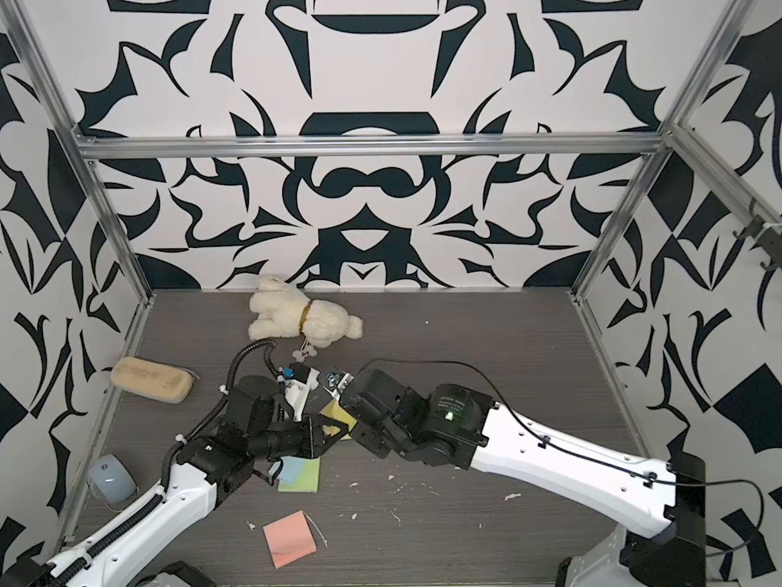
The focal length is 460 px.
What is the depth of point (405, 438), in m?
0.517
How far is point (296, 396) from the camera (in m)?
0.728
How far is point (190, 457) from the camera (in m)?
0.577
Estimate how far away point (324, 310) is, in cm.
106.1
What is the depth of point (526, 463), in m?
0.455
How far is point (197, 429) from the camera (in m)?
0.627
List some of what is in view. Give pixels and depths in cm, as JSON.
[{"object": "cream plush teddy bear", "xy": [278, 308], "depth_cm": 105.3}, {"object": "beige oval sponge", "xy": [167, 382], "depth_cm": 99.0}]
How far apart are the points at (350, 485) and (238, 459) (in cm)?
35.4
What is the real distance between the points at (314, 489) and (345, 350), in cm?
35.2
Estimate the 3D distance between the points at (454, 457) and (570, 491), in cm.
11.5
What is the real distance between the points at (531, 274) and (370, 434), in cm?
80.8
